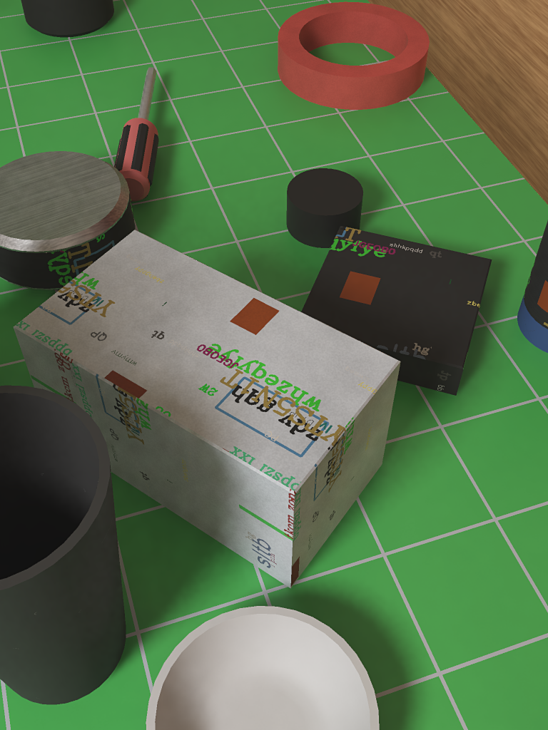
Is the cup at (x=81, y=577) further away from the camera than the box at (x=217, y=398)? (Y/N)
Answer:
N
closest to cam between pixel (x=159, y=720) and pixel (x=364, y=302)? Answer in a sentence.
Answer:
In the comparison between pixel (x=159, y=720) and pixel (x=364, y=302), the closer to the camera is pixel (x=159, y=720).
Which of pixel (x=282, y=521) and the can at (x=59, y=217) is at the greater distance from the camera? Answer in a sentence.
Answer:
Depth comparison of pixel (x=282, y=521) and the can at (x=59, y=217): the farther is the can at (x=59, y=217).
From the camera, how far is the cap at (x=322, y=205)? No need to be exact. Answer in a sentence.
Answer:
The image puts the cap at (x=322, y=205) at a depth of 45 cm.
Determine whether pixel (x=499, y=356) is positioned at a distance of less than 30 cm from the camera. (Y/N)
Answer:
N
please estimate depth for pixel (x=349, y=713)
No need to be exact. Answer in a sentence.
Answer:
The camera sees pixel (x=349, y=713) at a depth of 29 cm.
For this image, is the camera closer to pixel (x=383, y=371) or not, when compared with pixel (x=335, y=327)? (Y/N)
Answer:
Y
